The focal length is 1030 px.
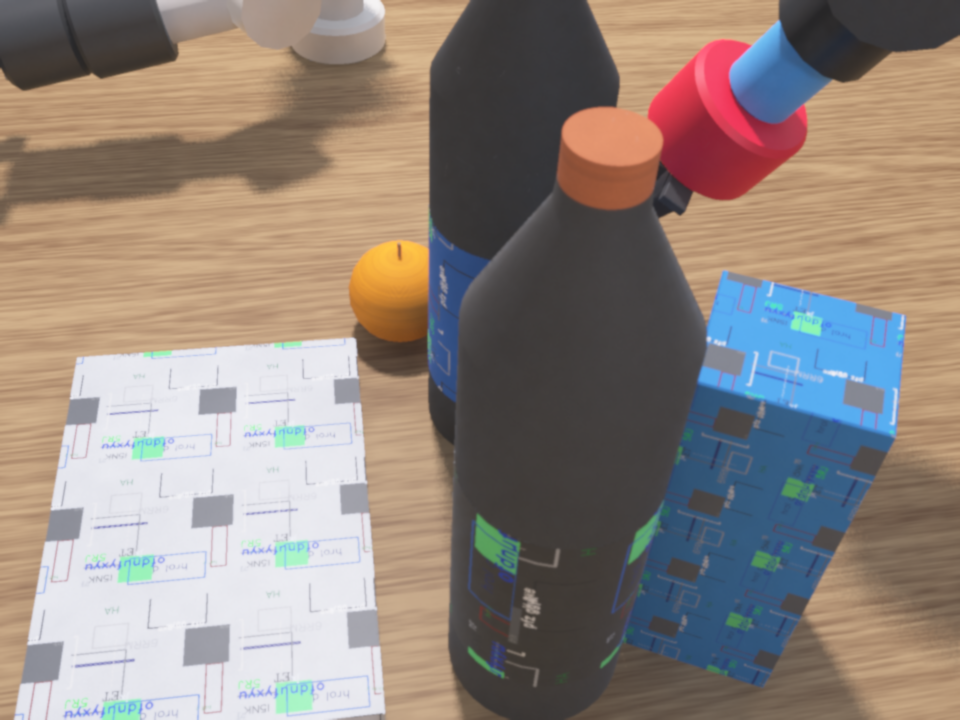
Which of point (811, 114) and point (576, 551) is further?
point (811, 114)

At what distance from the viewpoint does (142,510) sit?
55.3cm

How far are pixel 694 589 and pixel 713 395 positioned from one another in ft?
0.431

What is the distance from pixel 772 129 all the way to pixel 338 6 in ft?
1.521

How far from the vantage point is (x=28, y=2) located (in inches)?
27.71

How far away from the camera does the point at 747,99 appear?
0.541 metres

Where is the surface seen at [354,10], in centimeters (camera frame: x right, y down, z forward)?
(-10.8, -30.2, 89.0)

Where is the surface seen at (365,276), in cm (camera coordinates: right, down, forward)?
(-7.1, -5.2, 64.1)

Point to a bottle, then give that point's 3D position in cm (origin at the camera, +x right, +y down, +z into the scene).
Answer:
(567,426), at (2.9, 2.2, 33.8)

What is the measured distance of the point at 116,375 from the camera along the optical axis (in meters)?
0.618

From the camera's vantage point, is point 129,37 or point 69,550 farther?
point 129,37

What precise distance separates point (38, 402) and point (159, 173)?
0.234 m

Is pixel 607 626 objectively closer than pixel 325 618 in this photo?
Yes

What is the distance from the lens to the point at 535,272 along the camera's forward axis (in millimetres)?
327

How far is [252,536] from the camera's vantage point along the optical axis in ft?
1.787

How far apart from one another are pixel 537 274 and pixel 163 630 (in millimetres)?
296

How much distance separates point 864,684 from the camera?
1.721 feet

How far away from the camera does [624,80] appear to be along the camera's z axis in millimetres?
906
